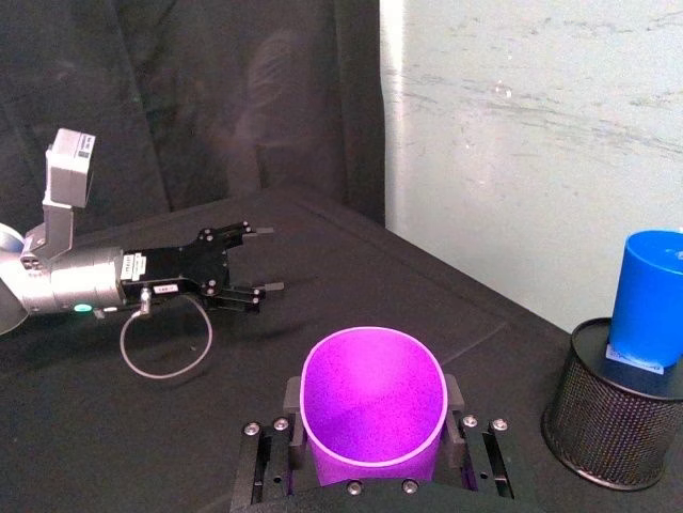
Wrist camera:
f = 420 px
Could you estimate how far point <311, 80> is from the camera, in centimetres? Estimated at 83.6cm.
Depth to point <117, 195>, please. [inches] Around 29.7in.
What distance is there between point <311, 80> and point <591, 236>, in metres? About 0.589m, straight-line.
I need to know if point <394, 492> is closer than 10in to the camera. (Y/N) Y.
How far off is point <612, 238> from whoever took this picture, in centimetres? It's 65.8cm away.
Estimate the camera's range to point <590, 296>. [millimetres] Estimated at 721mm.
